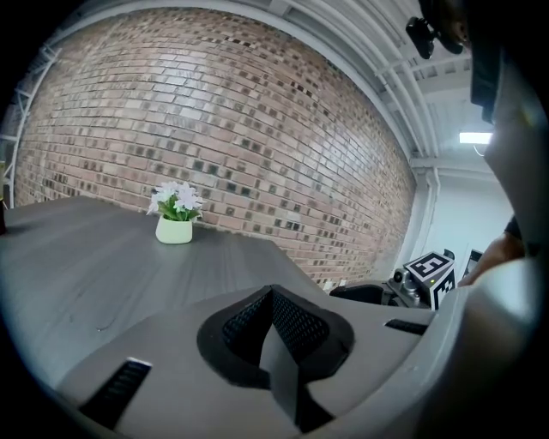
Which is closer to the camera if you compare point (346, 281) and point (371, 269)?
point (346, 281)

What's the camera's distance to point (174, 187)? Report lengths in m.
0.346

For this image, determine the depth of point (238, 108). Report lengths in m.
0.546

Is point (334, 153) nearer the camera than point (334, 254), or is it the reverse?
point (334, 153)

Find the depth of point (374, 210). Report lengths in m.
1.202

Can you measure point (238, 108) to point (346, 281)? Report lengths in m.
1.801

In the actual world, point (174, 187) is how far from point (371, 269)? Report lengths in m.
2.204

